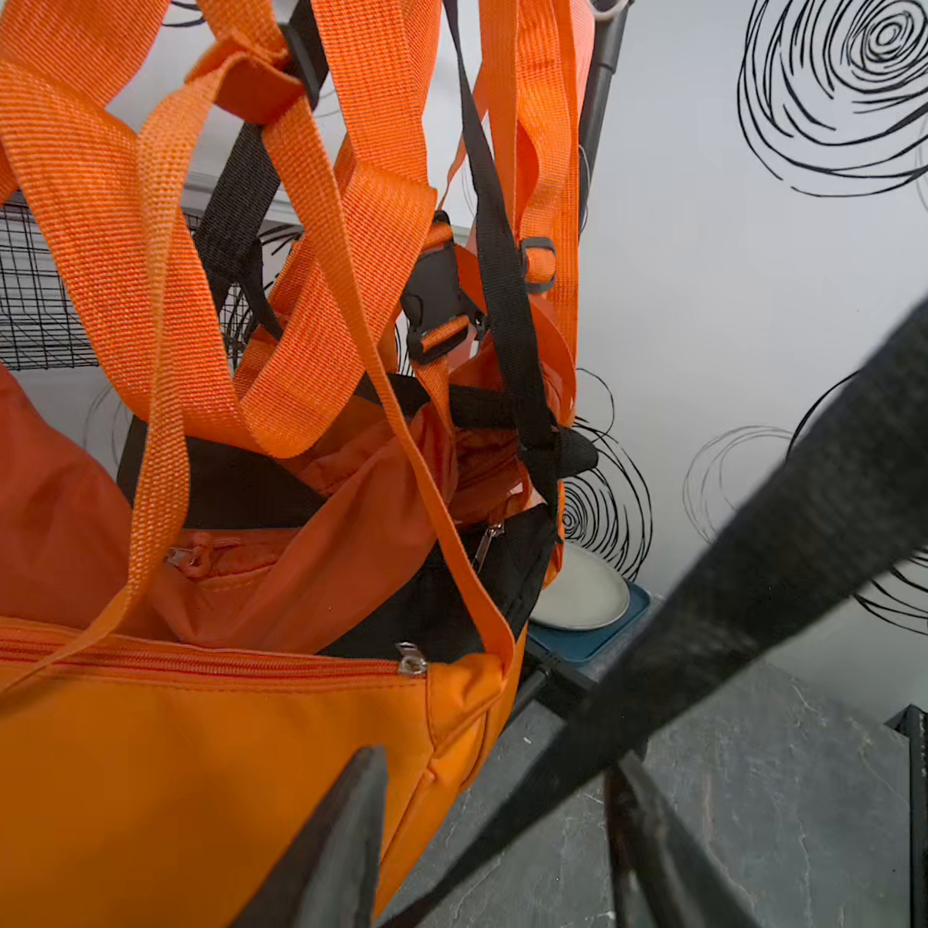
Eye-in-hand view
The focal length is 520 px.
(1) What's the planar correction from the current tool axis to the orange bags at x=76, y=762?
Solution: left 13.5 cm / down 6.6 cm
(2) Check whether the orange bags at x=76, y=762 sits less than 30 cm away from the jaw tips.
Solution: yes
